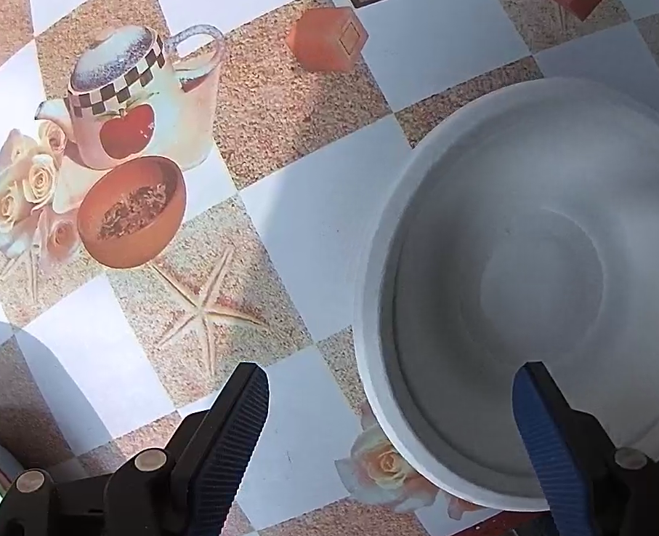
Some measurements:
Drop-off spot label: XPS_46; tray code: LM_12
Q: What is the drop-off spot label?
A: The drop-off spot label is XPS_46.
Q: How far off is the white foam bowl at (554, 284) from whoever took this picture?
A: 15.3 centimeters
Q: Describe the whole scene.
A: A round white dish rests on a tablecloth with a pattern of pale and sandy checks, printed with a teapot, roses and a starfish. Two dark gripper fingers reach in from the bottom of the photo.
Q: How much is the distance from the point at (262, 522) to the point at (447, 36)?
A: 21.2 centimeters
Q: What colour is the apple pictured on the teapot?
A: Red.
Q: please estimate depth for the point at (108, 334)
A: 16.6 centimeters
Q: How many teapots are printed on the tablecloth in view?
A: There is one teapot printed on the tablecloth.
